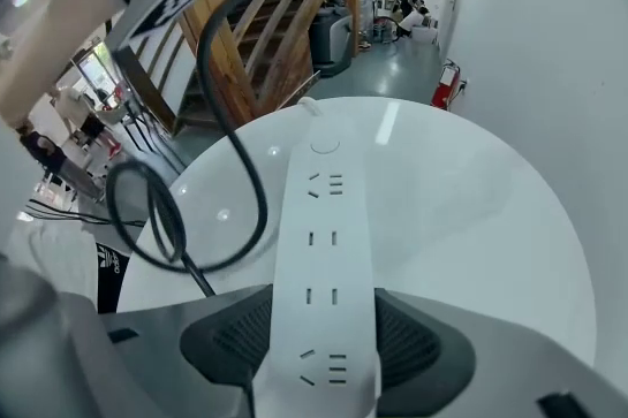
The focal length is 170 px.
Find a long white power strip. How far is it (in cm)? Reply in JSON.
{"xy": [322, 357], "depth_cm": 6.7}
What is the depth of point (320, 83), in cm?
171.9
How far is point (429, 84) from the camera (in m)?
1.623
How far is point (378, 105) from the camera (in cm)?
19.3
